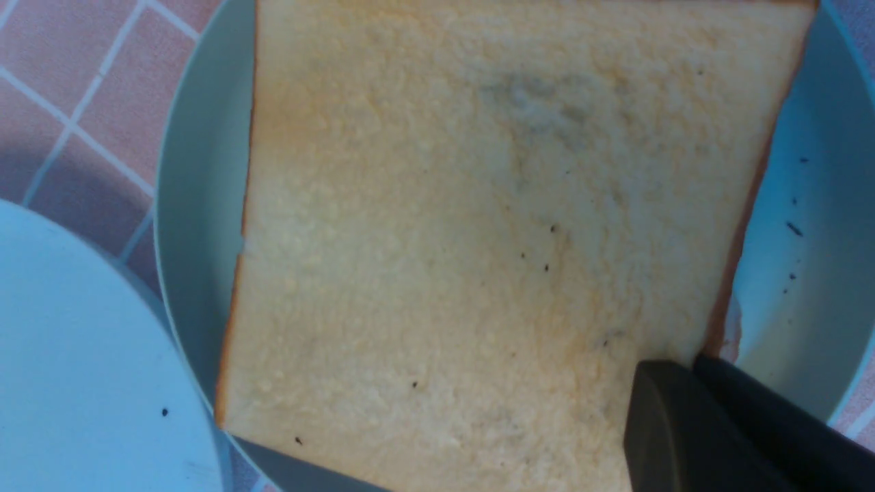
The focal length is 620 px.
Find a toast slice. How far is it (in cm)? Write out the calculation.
Position in the image: (508, 154)
Opposite edges: (245, 246), (740, 246)
Size in the image = 740 - 245 = 495 px
Physical size: about 10.0 cm
Depth = focal length * physical size / size in the image = 620 * 10.0 / 495 = 12.5 cm
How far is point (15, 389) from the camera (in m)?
0.21
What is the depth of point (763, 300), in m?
0.17
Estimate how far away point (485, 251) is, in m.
0.12
